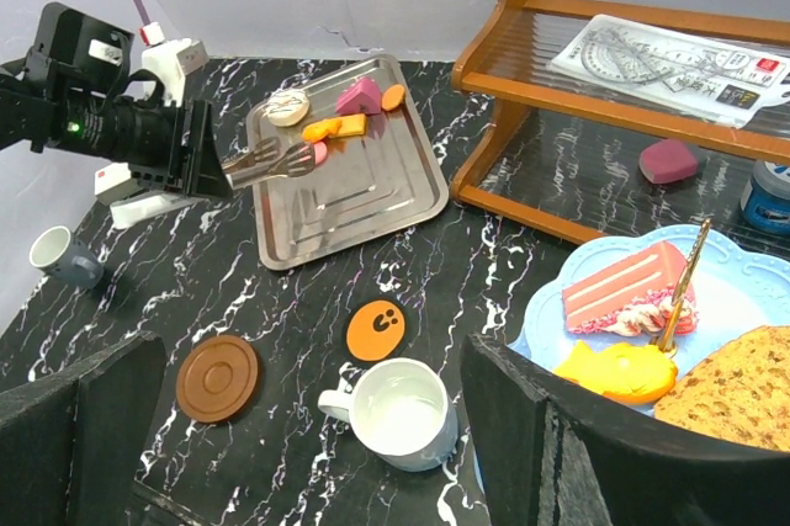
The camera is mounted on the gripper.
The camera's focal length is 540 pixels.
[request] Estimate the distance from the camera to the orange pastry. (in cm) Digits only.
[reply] 29.5
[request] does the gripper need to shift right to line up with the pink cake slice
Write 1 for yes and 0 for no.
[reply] 1
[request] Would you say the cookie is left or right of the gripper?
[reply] right
